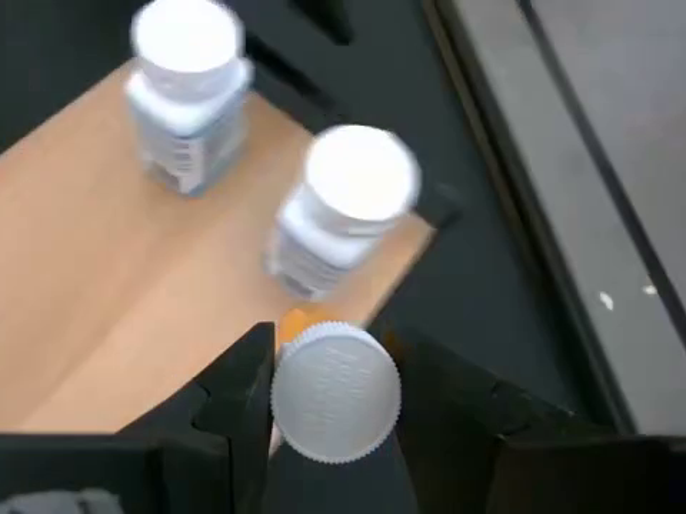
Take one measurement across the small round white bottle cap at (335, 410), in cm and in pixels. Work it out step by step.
Physical span ≈ 2.8 cm
Endpoints: (335, 321), (335, 463)
Apparent span = 463 - 321 = 142 px
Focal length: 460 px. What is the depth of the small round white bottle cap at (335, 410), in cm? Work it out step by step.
Distance = focal length × physical span / apparent span = 460 × 2.8 / 142 = 9.1 cm
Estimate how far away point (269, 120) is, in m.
0.264
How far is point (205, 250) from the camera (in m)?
0.231
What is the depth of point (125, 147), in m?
0.245
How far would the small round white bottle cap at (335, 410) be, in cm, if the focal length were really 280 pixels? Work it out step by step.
Distance = focal length × physical span / apparent span = 280 × 2.8 / 142 = 5.5 cm
